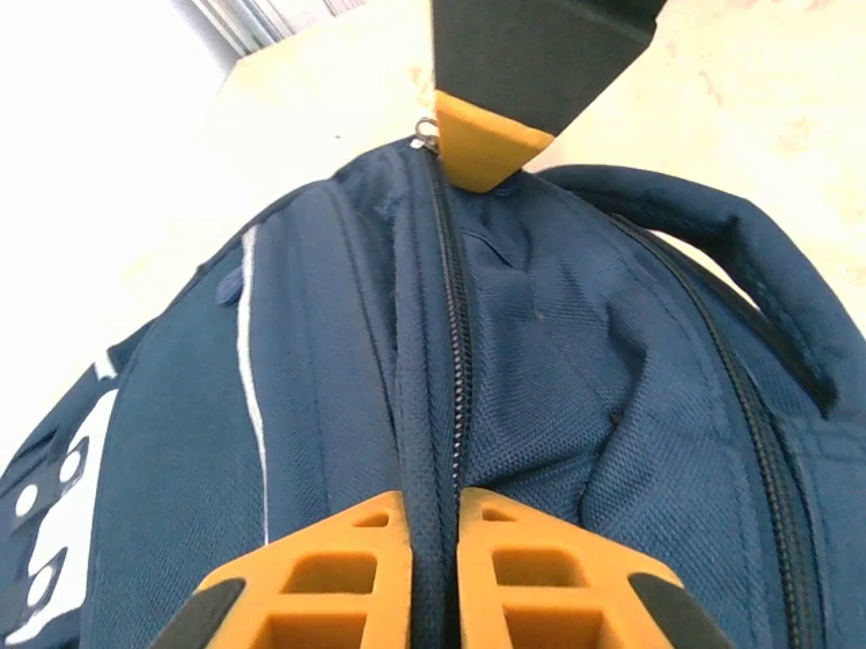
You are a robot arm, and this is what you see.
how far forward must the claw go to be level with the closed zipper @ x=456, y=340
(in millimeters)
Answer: The forward offset of the closed zipper @ x=456, y=340 from the gripper's fingertips along the tool axis is 23 millimeters.
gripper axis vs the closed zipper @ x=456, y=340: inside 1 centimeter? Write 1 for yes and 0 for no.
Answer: 0
